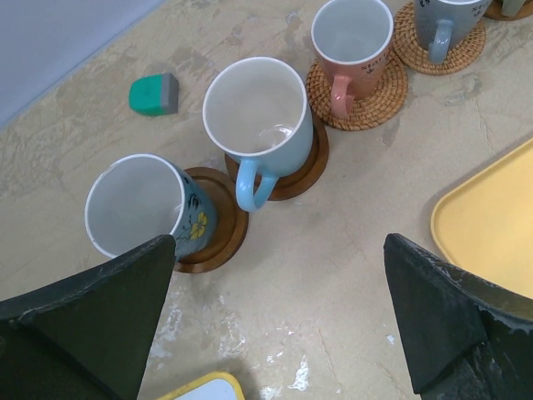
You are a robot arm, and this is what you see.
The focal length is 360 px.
Q1. Can you see if the pale pink cup near (353,24) is left of the fingertips?
A1. nope

Q2. What's the approach-axis offset to the pale pink cup near (353,24) from the fingertips?
A2. 24.5 centimeters

